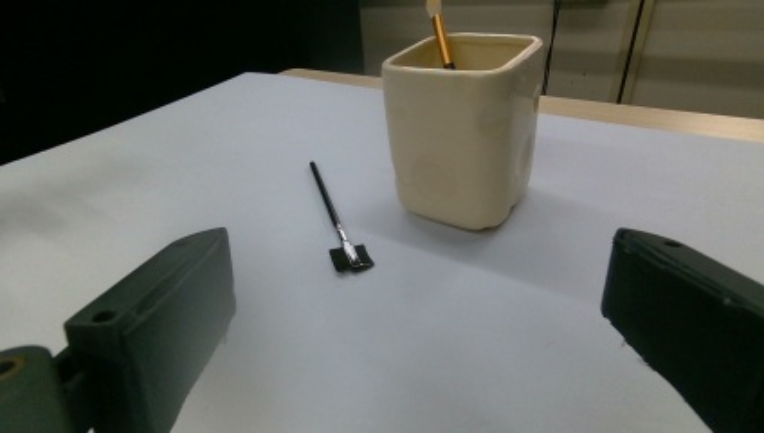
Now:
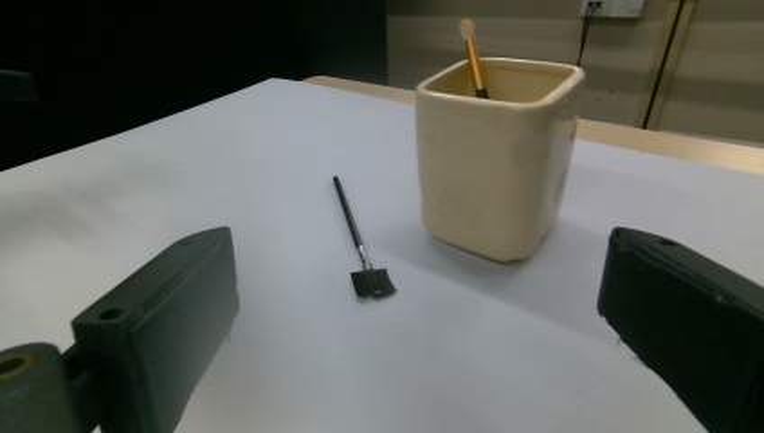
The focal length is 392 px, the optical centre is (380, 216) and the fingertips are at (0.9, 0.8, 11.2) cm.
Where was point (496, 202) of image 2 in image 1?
[465, 171]
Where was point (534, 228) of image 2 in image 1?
[504, 195]
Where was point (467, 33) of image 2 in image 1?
[434, 9]
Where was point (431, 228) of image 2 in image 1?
[406, 203]
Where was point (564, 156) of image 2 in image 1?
[529, 123]
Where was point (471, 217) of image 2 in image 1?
[442, 188]
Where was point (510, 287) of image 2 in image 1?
[484, 254]
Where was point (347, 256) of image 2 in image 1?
[326, 235]
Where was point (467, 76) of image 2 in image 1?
[435, 52]
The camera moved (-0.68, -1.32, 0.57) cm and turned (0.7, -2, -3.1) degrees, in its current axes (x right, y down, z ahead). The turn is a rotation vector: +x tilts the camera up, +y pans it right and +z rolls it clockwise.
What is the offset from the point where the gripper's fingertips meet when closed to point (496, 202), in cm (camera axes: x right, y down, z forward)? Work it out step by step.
In image 1: (465, 171)
Lens distortion: small
With the camera's turn undone = (465, 171) rotated by (-0.7, 2, 3.1) degrees = (482, 181)
Parallax in y = 181 - 202 = -21 px
Pixels from centre = 181 - 216 = -35 px
Depth = (focal length · move down - pixels from centre · move ahead) / parallax = (392 · (-1.32) - (-35) · 0.57) / (-21) = (-517.44 - (-19.95)) / (-21) = -497.49 / (-21) = 23.7 cm
Right of the camera = (x - centre x) · depth / focal length = (496 - 380) · 23.7 / 392 = 7.0 cm
Down from the camera = (y - centre y) · depth / focal length = (202 - 216) · 23.7 / 392 = -0.8 cm
From the fingertips = (right, down, depth) - fingertips = (7.0, -0.8, 23.7) - (0.9, 0.8, 11.2) = (6.1, -1.6, 12.5) cm
Is that point where the fingertips would close? no
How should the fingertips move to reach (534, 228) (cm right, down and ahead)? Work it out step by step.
In image 1: (504, 195)
Lens distortion: small
With the camera's turn undone = (504, 195) rotated by (-0.7, 2, 3.1) degrees = (520, 207)
Parallax in y = 207 - 228 = -21 px
Pixels from centre = 207 - 216 = -9 px
Depth = (focal length · move down - pixels from centre · move ahead) / parallax = (392 · (-1.32) - (-9) · 0.57) / (-21) = (-517.44 - (-5.13)) / (-21) = -512.31 / (-21) = 24.4 cm
Right of the camera = (x - centre x) · depth / focal length = (534 - 380) · 24.4 / 392 = 9.6 cm
Down from the camera = (y - centre y) · depth / focal length = (228 - 216) · 24.4 / 392 = 0.7 cm
From the fingertips = (right, down, depth) - fingertips = (9.6, 0.7, 24.4) - (0.9, 0.8, 11.2) = (8.7, -0.1, 13.2) cm
Is that point where the fingertips would close? no
